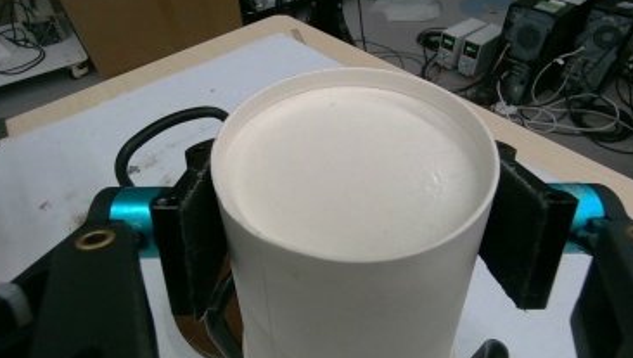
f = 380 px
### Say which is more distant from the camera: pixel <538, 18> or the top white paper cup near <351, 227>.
pixel <538, 18>

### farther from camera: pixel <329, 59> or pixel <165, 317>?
pixel <329, 59>

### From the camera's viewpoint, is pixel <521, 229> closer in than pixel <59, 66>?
yep

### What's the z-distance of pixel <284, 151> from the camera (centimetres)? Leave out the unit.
9

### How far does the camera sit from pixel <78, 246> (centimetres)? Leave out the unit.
7

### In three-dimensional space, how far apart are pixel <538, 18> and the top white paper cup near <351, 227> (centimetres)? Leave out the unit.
154

